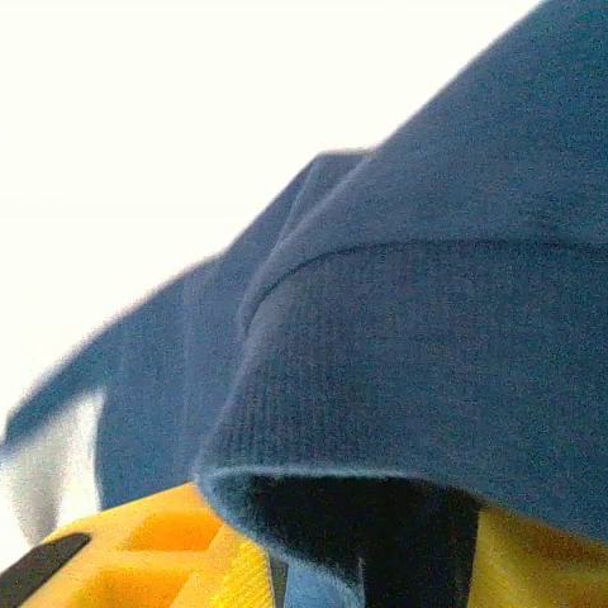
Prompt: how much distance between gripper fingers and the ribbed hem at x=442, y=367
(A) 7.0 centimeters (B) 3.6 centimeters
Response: (B)

